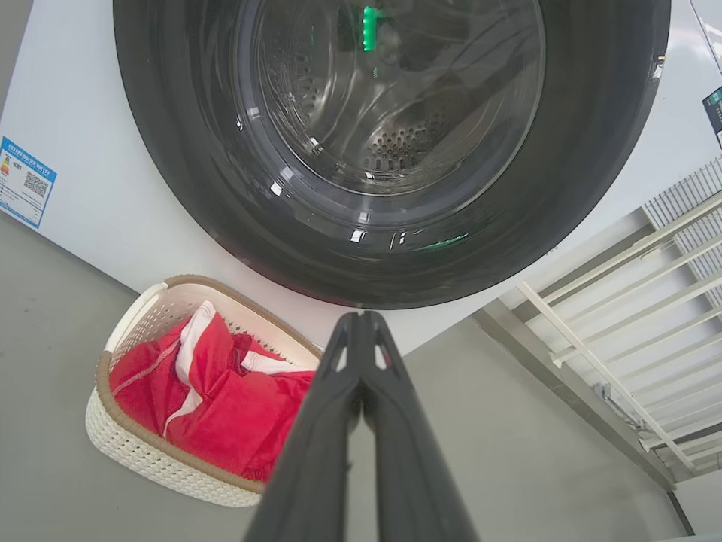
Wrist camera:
Compute the depth of the spot at pixel x=27, y=421 in camera coordinates. Use centimeters. Tell me briefly. About 40.0 cm.
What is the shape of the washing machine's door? The door of the washing machine is round.
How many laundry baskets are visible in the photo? There is one laundry basket visible.
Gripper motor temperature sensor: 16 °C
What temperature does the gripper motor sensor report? The gripper motor sensor reports a temperature of 16 °C.
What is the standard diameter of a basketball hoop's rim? The standard diameter of a basketball hoop's rim is 18 inches, or about 46 centimetres.
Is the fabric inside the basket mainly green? No, it is mainly red.
I need to know: is the spot at pixel x=629, y=354 over 300 cm from the camera? No
Distance of the drum @ x=397, y=114 from the lens? Use centimeters. Tell me briefly. 43.2 cm from the camera.
Estimate the distance that separates the spot at pixel x=261, y=187 and the drum @ x=397, y=114. Use centimeters. Tell me briefly. About 18.0 cm.
